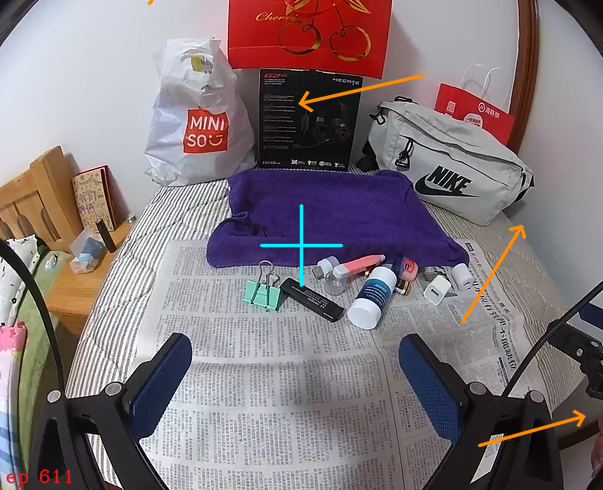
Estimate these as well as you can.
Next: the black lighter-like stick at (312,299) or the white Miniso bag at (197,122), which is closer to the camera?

I'd say the black lighter-like stick.

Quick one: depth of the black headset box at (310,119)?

The camera is 480 mm from the black headset box at (310,119).

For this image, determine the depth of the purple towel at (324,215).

Looks like 418 mm.

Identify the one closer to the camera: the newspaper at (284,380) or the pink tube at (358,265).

That's the newspaper.

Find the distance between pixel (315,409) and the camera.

About 189 mm.

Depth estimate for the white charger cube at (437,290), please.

It's about 288 mm away.

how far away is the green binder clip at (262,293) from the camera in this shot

Around 280 mm.

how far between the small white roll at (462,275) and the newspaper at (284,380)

287 mm

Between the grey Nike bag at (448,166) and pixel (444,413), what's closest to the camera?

Pixel (444,413) sits closer.

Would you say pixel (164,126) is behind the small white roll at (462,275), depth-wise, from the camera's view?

yes

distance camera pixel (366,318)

It's about 253 mm away.

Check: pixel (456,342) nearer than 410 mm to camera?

yes

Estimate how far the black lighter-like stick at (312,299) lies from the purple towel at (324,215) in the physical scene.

They're about 180 mm apart.

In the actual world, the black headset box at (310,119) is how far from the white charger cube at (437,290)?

About 409 mm.

